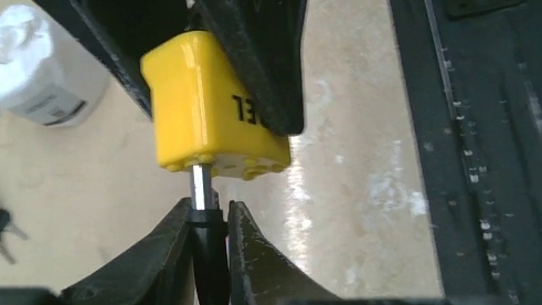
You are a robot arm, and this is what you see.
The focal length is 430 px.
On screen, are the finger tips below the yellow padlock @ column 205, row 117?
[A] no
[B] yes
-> B
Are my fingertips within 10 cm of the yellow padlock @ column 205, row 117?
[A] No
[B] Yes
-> B
